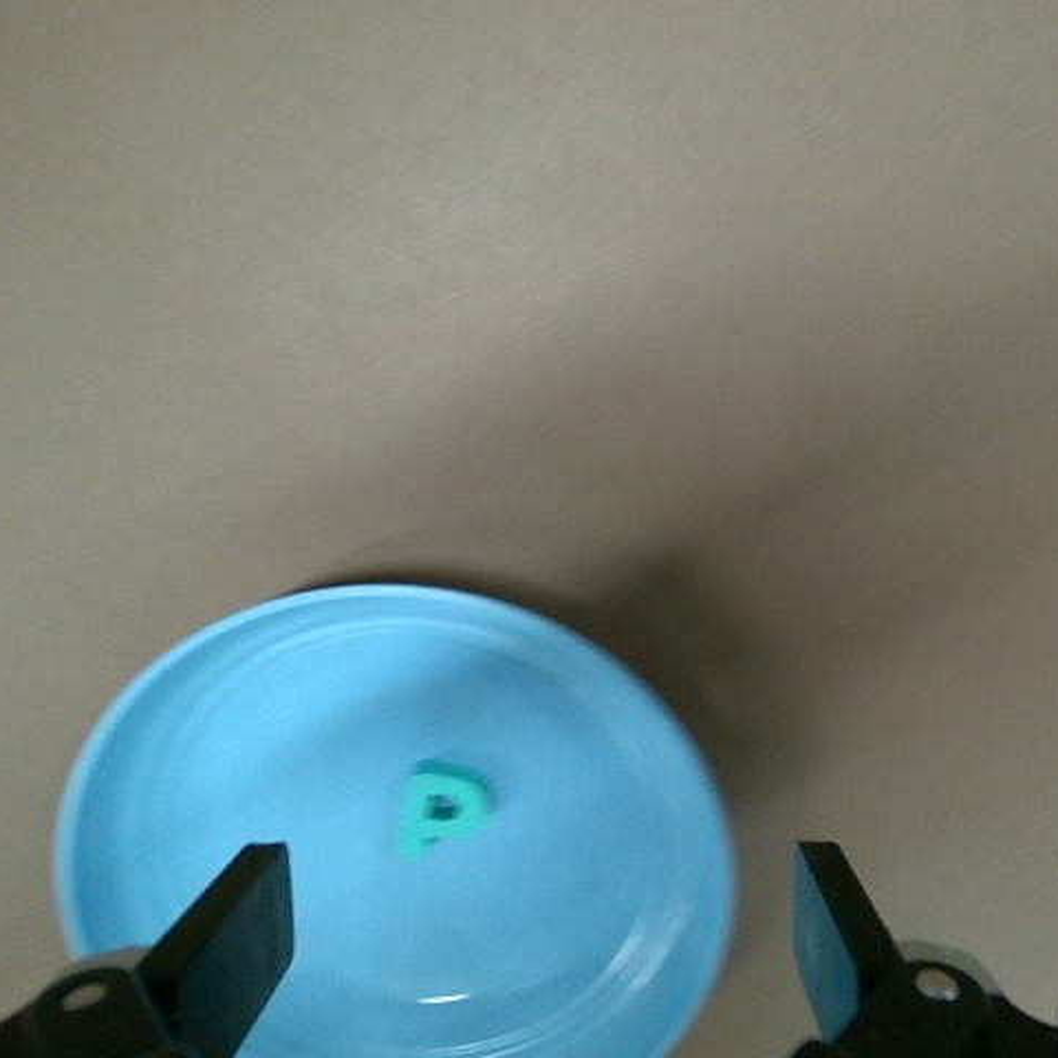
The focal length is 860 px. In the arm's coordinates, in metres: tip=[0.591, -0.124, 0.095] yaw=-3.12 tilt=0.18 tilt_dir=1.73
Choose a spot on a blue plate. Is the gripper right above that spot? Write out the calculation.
Blue plate: pixel (616, 728)
Spot straight below the gripper: (556, 674)
Error right in the picture ≈ 0.017 m
Error up in the picture ≈ -0.018 m
Picture right, in the arm's axes = (cos(yaw), sin(yaw)) = (cos(-3.12), sin(-3.12)) = (-1.000, -0.022)
Picture up, in the arm's axes = (-sin(yaw), cos(yaw)) = (0.022, -1.000)
Move = error right × picture right + error up × picture up = 0.017 × (-1.000, -0.022) + (-0.018) × (0.022, -1.000) = (-0.017, 0.018) m
Target = tip + move = (0.591, -0.124) + (-0.017, 0.018) = (0.574, -0.106) m
Length of the move = √((-0.017)² + 0.018²) = 0.025 m
Lined up (within 0.02 m)? 0.025 ≥ 0.02, so no
